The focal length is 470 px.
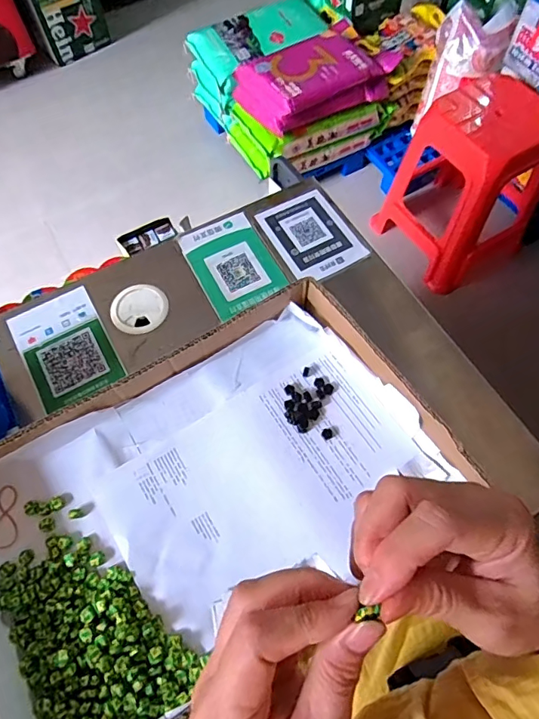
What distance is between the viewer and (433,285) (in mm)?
1616

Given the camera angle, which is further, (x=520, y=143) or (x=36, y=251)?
(x=36, y=251)

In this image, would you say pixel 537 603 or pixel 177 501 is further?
pixel 177 501

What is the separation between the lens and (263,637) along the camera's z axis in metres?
0.17

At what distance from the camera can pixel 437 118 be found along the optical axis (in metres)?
1.32

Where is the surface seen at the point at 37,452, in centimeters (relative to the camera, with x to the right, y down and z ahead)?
(-23.4, 9.3, 47.5)

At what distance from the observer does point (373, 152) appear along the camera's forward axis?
1.77 metres

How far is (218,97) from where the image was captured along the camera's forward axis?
1675 millimetres

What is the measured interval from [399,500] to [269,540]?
0.903ft

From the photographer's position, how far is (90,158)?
1.87 meters

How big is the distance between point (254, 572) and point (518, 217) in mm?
1689

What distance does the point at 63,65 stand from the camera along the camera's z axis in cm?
210.5

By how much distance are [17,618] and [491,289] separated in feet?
6.50

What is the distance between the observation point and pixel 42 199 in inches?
68.35

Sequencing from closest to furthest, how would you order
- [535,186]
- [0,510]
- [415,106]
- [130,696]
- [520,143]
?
[130,696] < [0,510] < [520,143] < [535,186] < [415,106]

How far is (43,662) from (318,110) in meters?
1.62

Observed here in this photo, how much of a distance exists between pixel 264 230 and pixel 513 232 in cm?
147.1

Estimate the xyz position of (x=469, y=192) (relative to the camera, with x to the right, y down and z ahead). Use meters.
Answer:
(0.566, -0.474, 1.336)

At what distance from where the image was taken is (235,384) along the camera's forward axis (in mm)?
514

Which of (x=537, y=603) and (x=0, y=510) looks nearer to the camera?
(x=537, y=603)

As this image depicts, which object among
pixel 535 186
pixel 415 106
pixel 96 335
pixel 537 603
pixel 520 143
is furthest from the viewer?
pixel 415 106

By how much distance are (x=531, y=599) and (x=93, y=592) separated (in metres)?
0.36

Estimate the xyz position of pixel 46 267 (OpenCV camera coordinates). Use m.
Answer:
(-0.745, -0.306, 1.574)
